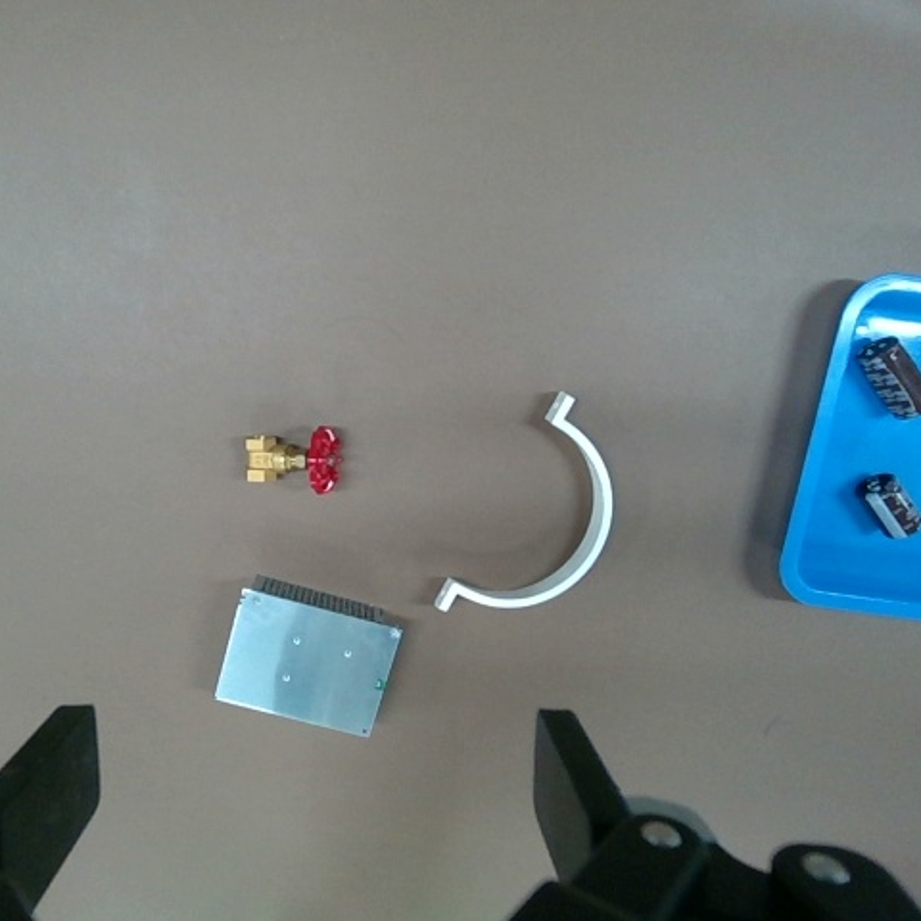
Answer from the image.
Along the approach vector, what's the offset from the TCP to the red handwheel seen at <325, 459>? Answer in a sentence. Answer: Along the tool axis, the red handwheel seen at <325, 459> sits beyond the tool tip by 401 millimetres.
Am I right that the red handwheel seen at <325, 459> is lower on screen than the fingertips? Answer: No.
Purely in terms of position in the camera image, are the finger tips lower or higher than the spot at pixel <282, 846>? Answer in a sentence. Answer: The finger tips are higher in the camera image.
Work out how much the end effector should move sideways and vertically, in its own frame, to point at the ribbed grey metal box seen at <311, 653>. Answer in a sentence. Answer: The sideways and vertical offset from the gripper's axis to the ribbed grey metal box seen at <311, 653> is 31 millimetres to the left and 121 millimetres down.
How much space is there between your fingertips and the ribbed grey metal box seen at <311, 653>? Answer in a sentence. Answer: The ribbed grey metal box seen at <311, 653> is located 435 millimetres from the end effector's fingertips.
